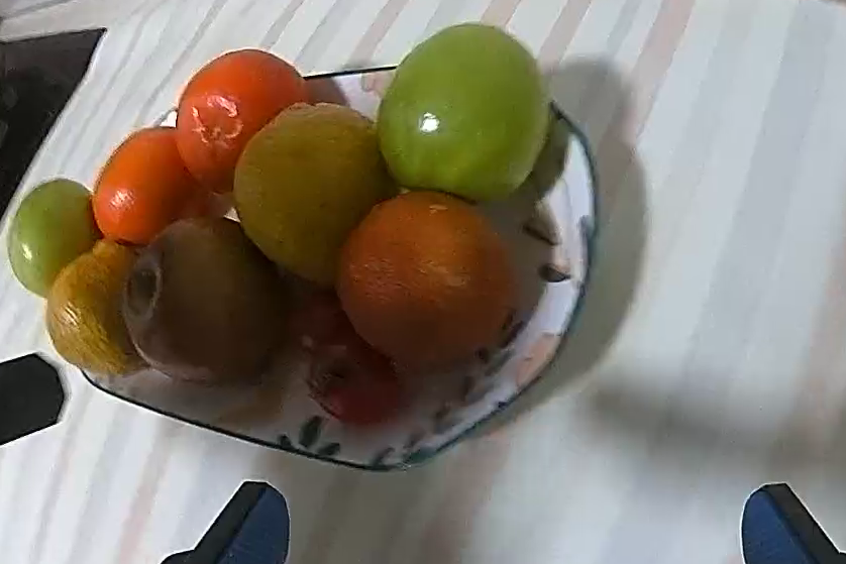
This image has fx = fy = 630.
20 millimeters: is the brown fruit at pixel (424, 273) wider than that?
yep
